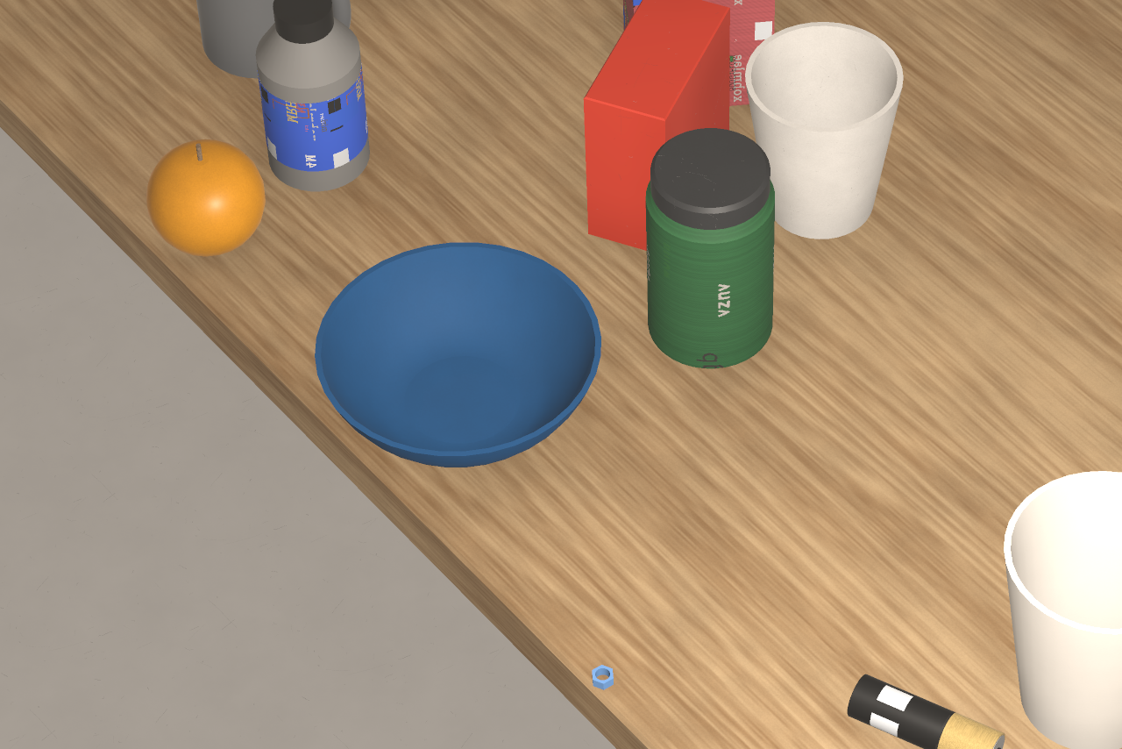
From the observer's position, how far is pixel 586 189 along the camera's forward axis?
6.232 feet

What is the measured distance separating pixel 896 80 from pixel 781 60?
64 millimetres

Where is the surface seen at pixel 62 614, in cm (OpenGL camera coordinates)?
(-36.8, -17.7, -276.2)

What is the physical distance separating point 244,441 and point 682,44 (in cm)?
106.2

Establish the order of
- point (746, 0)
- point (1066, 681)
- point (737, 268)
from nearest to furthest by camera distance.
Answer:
point (1066, 681), point (737, 268), point (746, 0)

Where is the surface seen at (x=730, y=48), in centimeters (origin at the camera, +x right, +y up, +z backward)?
(8.9, 17.0, -195.2)

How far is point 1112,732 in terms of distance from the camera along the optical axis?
168.7 centimetres

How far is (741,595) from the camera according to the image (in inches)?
69.59

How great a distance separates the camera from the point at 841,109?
1.925 meters

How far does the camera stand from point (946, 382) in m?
1.851

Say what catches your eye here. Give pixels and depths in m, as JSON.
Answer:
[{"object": "bottle", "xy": [312, 96], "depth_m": 1.900}, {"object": "box", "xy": [651, 105], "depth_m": 1.846}]

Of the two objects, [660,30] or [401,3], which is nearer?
[660,30]

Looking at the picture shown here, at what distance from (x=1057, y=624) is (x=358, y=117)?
50.6 cm

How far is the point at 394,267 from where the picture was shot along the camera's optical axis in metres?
1.859

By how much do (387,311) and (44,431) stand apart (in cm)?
106.7

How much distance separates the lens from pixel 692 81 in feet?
6.116

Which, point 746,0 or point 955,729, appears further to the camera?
point 746,0

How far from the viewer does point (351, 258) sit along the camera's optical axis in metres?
1.919
